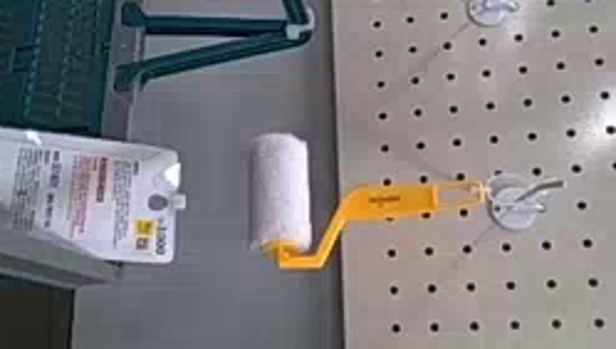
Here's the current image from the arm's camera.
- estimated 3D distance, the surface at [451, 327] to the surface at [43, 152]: 305 mm
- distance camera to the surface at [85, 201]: 288 mm
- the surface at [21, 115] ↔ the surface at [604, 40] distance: 439 mm
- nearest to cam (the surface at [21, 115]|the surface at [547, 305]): The surface at [21, 115]
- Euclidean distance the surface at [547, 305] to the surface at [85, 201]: 327 mm
